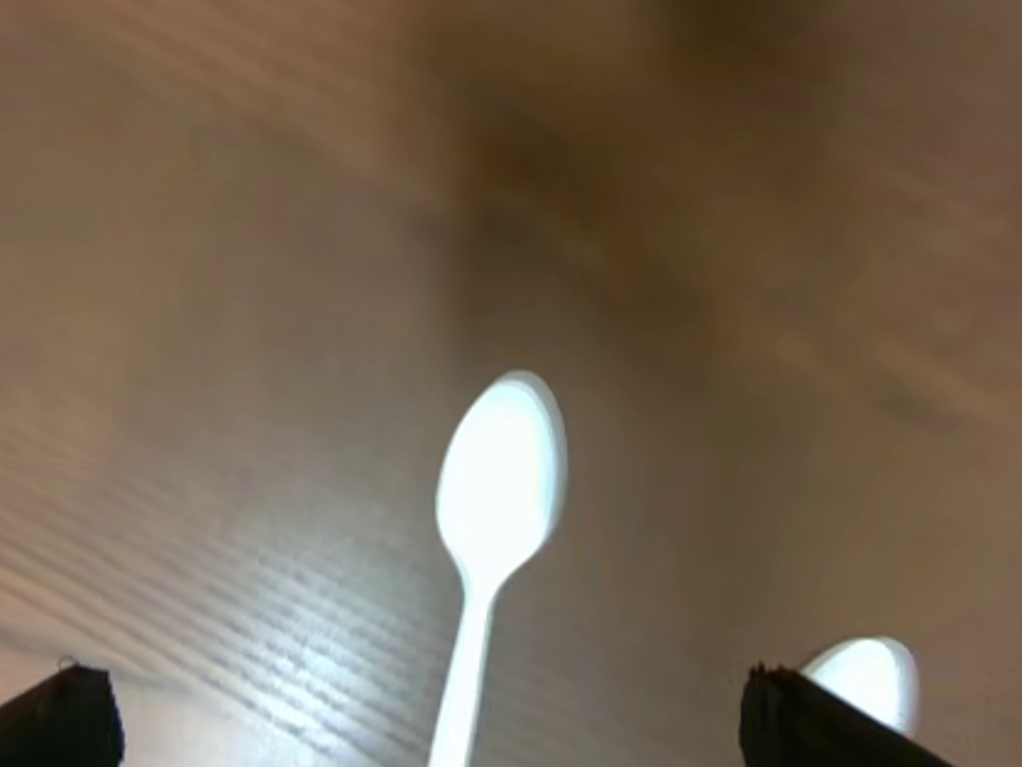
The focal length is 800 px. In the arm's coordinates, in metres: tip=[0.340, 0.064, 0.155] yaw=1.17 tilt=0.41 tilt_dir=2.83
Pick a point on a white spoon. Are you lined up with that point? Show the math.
White spoon: pixel (504, 465)
Going straight down, the gripper lands at: (437, 512)
Gap right in the picture ≈ 0.021 m
Gap up in the picture ≈ 0.015 m
Picture right, in the arm's axes = (cos(yaw), sin(yaw)) = (cos(1.17), sin(1.17)) = (0.390, 0.921)
Picture up, in the arm's axes = (-sin(yaw), cos(yaw)) = (-0.921, 0.390)
Move = gap right × picture right + gap up × picture up = 0.021 × (0.390, 0.921) + 0.015 × (-0.921, 0.390) = (-0.006, 0.025) m
Goal = tip + move = (0.340, 0.064) + (-0.006, 0.025) = (0.334, 0.089) m
Distance to move = √((-0.006)² + 0.025²) = 0.026 m
Lined up (within 0.02 m)? 0.026 ≥ 0.02, so no
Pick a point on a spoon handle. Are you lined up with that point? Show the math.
Spoon handle: pixel (460, 694)
Going straight down, the gripper lands at: (437, 512)
Gap right in the picture ≈ 0.008 m
Gap up in the picture ≈ -0.061 m
Picture right, in the arm's axes = (cos(yaw), sin(yaw)) = (cos(1.17), sin(1.17)) = (0.390, 0.921)
Picture up, in the arm's axes = (-sin(yaw), cos(yaw)) = (-0.921, 0.390)
Move = gap right × picture right + gap up × picture up = 0.008 × (0.390, 0.921) + (-0.061) × (-0.921, 0.390) = (0.059, -0.016) m
Goal = tip + move = (0.340, 0.064) + (0.059, -0.016) = (0.399, 0.048) m
Distance to move = √(0.059² + (-0.016)²) = 0.061 m
Lined up (within 0.02 m)? 0.061 ≥ 0.02, so no
